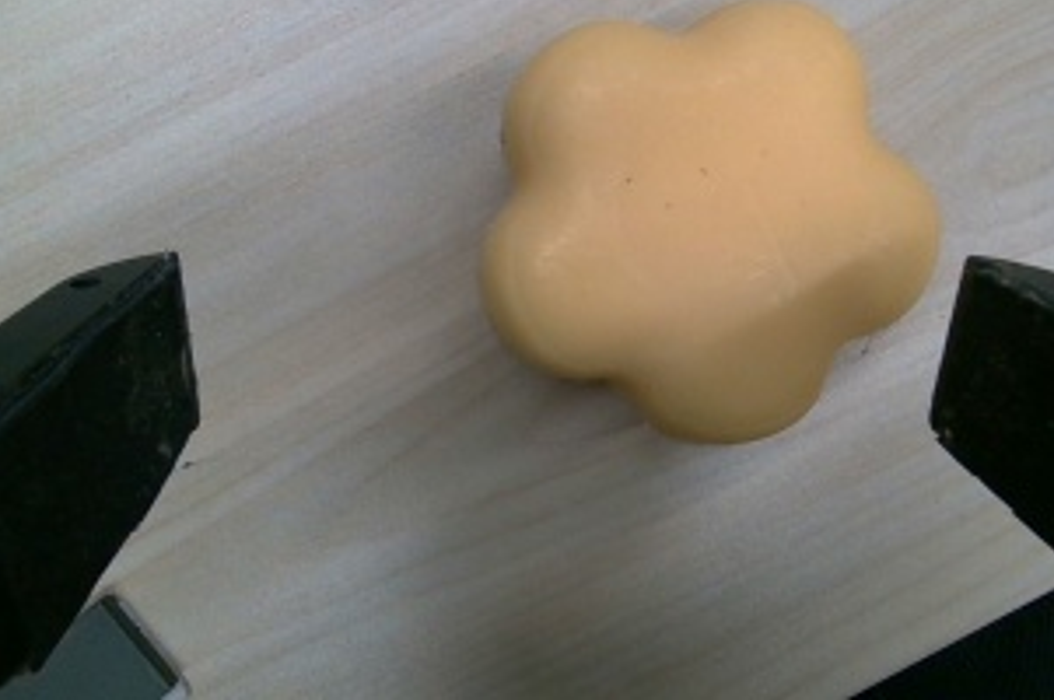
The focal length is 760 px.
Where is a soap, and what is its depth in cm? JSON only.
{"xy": [712, 211], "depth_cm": 9.8}
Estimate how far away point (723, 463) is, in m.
0.13
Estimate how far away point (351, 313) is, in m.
0.13
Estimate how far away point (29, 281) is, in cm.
13.2
